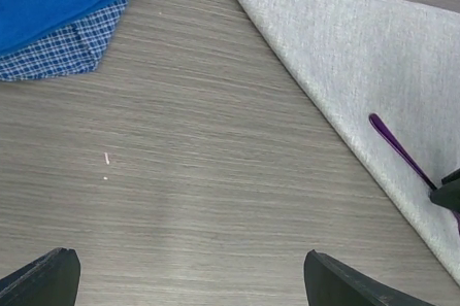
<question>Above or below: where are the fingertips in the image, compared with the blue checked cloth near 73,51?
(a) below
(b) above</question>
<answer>(a) below</answer>
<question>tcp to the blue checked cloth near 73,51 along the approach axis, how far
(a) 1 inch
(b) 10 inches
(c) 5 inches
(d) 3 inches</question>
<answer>(b) 10 inches</answer>
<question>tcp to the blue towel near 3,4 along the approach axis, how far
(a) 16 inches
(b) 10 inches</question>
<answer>(b) 10 inches</answer>
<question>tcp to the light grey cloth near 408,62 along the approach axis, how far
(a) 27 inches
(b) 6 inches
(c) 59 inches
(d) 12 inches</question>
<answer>(d) 12 inches</answer>
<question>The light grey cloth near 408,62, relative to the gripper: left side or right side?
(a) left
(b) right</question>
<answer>(b) right</answer>
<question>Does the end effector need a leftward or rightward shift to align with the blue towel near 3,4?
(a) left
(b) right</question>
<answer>(a) left</answer>
